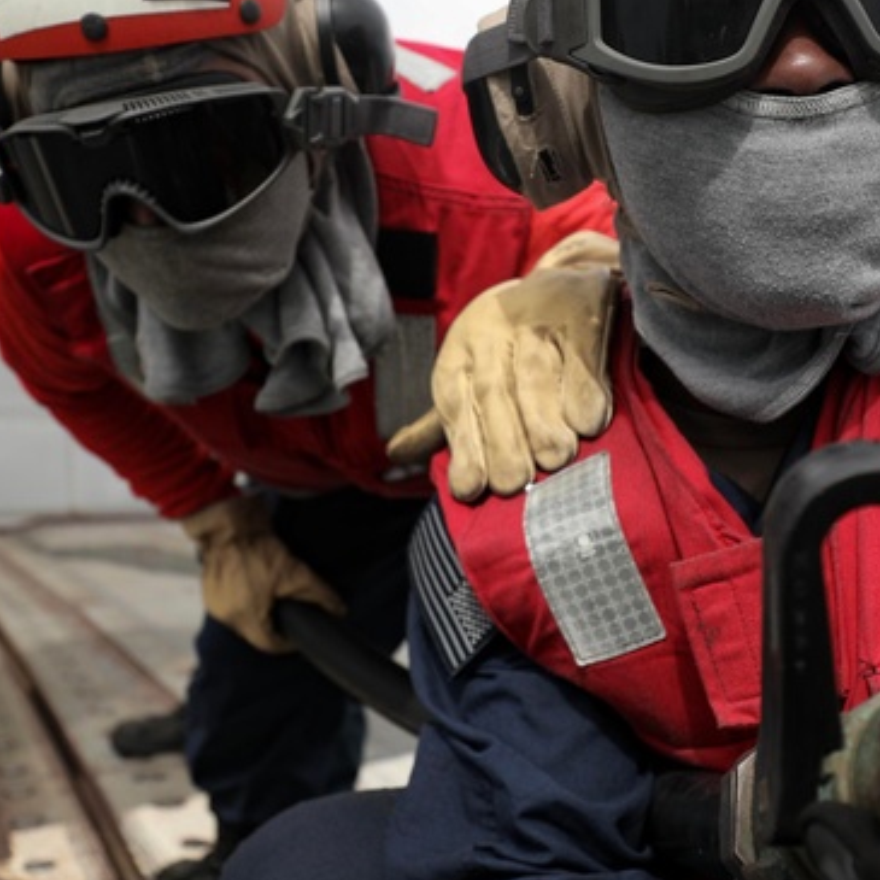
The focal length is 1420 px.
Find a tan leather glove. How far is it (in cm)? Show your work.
Location: (521, 374)
Edges: (447, 485), (611, 237)
Apparent span = √((611 - 447)² + (485 - 237)²) = 297 px
Real span ≈ 17.6 cm
Depth = focal length × real span / apparent span = 1420 × 17.6 / 297 = 84.1 cm
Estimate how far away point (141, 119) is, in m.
1.064
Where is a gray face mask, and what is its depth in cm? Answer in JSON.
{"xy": [779, 232], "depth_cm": 71.3}
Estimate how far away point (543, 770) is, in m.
0.740
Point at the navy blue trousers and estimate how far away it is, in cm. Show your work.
Location: (290, 695)
Edges: (223, 842), (377, 495)
Apparent span = √((377 - 223)² + (842 - 495)²) = 380 px
Real span ≈ 39.1 cm
Depth = focal length × real span / apparent span = 1420 × 39.1 / 380 = 146.1 cm
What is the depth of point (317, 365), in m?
1.206
